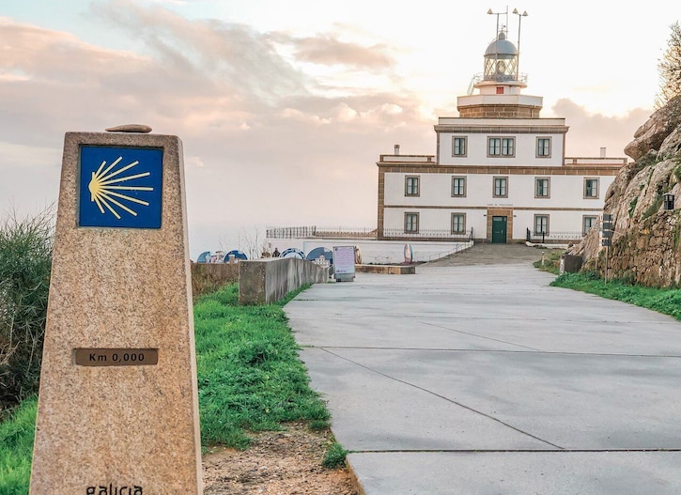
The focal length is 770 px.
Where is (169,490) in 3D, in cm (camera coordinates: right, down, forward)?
(-69, 98, 311)

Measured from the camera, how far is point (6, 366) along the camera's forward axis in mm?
7456

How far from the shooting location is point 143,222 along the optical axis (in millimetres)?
3178

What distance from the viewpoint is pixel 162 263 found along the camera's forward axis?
3.15m

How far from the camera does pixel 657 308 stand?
14.1 metres

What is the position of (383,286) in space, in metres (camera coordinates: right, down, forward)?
(1.27, 1.16, 22.58)

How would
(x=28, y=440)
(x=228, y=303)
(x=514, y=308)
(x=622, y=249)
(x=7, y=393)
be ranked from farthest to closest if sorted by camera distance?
(x=622, y=249), (x=514, y=308), (x=228, y=303), (x=7, y=393), (x=28, y=440)

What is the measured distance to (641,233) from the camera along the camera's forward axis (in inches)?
759

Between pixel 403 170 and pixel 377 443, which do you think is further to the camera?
pixel 403 170

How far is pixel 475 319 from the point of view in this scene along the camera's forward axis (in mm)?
11844

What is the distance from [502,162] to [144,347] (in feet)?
190

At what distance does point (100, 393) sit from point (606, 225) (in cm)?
1928

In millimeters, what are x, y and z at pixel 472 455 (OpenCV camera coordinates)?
(752, 1178, 4344)

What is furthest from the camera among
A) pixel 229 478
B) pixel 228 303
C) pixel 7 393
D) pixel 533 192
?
pixel 533 192

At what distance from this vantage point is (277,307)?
1186 cm

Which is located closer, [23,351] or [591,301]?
[23,351]

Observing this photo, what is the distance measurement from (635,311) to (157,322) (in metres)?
12.6

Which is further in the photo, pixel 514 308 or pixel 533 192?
pixel 533 192

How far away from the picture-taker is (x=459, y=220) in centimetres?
5901

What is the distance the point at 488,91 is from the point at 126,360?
6147cm

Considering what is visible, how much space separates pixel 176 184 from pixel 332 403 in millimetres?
2818

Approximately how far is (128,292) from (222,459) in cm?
161

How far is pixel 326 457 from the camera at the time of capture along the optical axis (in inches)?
168
